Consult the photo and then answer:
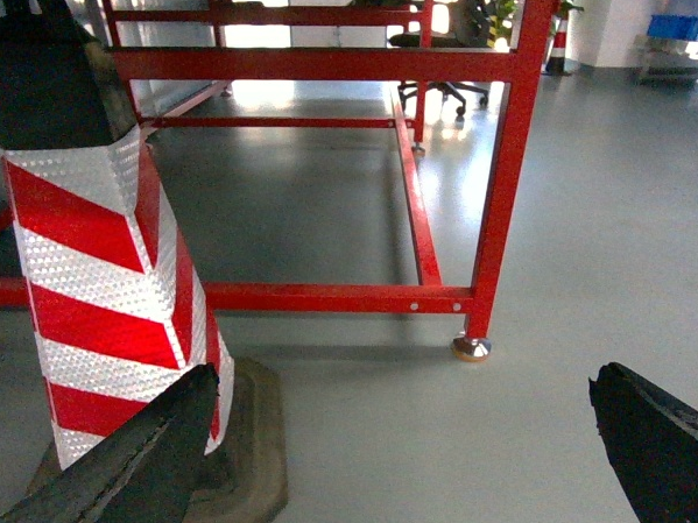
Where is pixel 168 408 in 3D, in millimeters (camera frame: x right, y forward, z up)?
(-31, 81, -25)

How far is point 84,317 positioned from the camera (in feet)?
1.714

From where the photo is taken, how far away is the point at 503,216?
78.0 centimetres

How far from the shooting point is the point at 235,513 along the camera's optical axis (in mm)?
635

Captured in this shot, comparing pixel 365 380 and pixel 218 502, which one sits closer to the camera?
pixel 218 502

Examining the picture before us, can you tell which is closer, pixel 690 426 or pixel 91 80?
pixel 690 426

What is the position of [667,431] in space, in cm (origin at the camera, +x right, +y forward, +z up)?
(5.5, 7.9, -3.0)

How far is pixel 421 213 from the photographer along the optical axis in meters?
1.191

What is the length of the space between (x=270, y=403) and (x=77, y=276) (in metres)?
0.409

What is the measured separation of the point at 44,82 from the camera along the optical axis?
0.437 m

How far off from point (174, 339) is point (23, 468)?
0.395 meters

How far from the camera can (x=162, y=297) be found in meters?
0.539

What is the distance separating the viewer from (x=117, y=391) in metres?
0.564

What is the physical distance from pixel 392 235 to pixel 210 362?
847mm

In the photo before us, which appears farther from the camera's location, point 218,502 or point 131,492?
point 218,502

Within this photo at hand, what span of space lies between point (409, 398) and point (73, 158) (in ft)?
2.105

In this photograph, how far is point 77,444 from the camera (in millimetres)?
581
